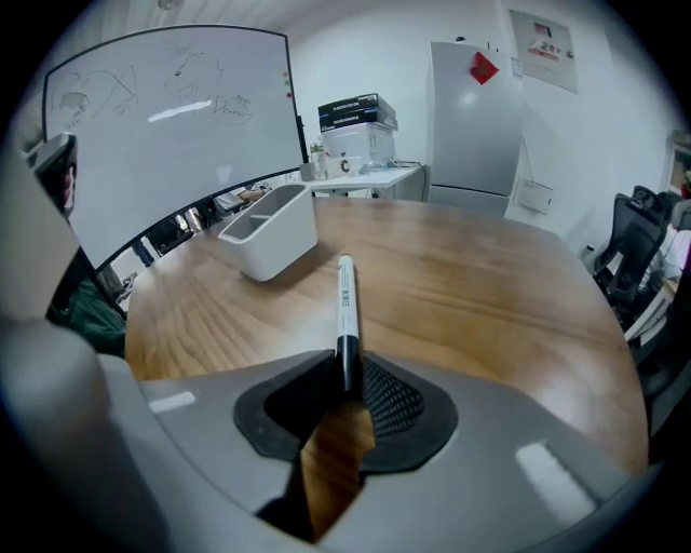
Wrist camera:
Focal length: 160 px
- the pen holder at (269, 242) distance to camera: 17.5 cm.
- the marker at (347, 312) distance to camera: 13.3 cm.
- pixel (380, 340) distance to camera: 12.0 cm.
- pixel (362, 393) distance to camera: 9.8 cm.
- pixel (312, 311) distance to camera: 15.0 cm.
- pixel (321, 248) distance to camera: 24.1 cm.
